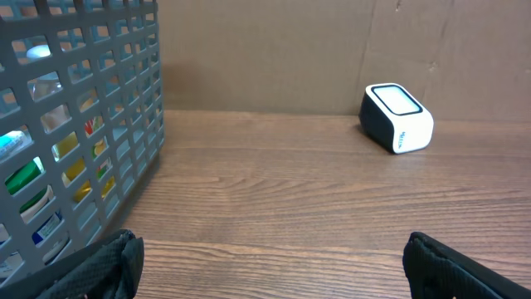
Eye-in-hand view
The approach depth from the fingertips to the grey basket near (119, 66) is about 19 cm.
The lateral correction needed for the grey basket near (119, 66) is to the left.
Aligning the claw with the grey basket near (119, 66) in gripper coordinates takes 14 cm to the left and 3 cm up.
